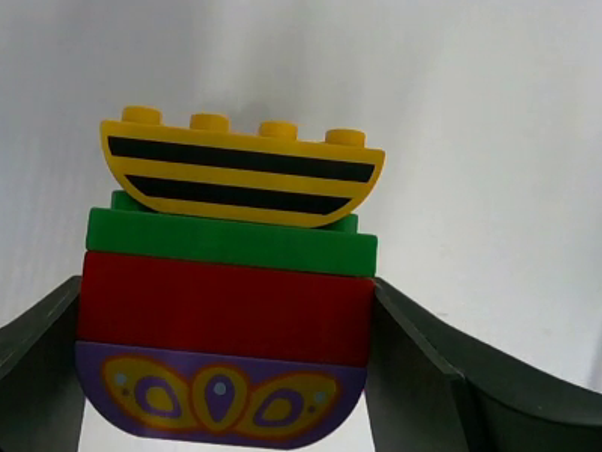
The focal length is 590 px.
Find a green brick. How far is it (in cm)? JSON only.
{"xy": [121, 229], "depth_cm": 12.4}
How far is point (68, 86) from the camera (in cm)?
21.9
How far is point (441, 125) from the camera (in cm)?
23.6
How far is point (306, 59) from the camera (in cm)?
22.7
